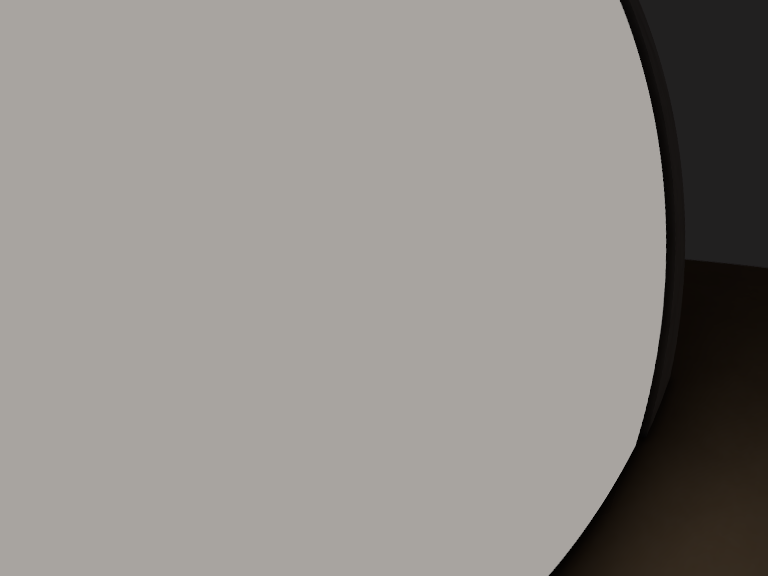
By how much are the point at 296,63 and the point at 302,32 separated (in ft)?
0.053

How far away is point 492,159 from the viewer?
170 mm

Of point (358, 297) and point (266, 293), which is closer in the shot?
point (266, 293)

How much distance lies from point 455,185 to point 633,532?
90.9 centimetres

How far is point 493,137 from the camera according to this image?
0.170 m

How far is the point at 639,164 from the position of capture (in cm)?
39.7

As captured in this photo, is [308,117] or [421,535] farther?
[421,535]

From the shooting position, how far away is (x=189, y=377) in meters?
0.096

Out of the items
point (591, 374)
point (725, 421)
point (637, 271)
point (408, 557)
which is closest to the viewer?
point (408, 557)

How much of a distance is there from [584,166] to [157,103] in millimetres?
311

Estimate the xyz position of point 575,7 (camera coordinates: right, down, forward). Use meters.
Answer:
(0.236, -0.346, 0.257)

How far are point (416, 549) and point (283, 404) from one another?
0.513 feet

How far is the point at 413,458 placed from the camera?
0.160 metres

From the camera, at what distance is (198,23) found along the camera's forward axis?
0.079 meters

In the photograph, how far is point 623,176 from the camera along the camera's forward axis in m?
0.333

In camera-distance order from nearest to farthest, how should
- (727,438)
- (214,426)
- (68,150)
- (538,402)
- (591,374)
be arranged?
(68,150) < (214,426) < (538,402) < (591,374) < (727,438)

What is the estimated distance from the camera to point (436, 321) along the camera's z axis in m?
0.157

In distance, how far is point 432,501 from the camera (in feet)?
0.575

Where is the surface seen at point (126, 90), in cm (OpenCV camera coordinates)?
(-8.3, -6.4, 7.1)

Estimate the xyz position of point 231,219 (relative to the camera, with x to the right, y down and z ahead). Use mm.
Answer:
(-50, -22, 99)

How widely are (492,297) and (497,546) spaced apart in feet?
0.883

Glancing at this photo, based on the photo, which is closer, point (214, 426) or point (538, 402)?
point (214, 426)

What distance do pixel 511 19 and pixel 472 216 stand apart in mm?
170
